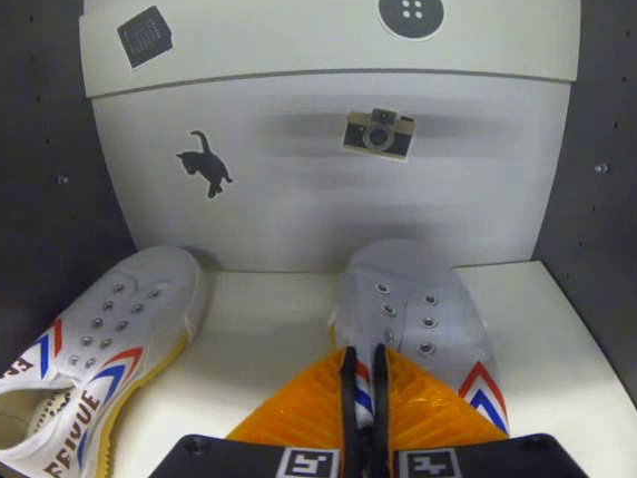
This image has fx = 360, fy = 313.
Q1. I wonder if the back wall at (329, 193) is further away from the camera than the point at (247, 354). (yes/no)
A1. yes

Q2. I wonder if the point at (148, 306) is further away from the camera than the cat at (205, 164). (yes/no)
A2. no

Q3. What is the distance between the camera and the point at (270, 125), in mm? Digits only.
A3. 228

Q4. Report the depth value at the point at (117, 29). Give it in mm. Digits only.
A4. 189

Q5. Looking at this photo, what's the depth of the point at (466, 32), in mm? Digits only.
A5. 176

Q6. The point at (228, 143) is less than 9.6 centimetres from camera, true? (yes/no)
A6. no

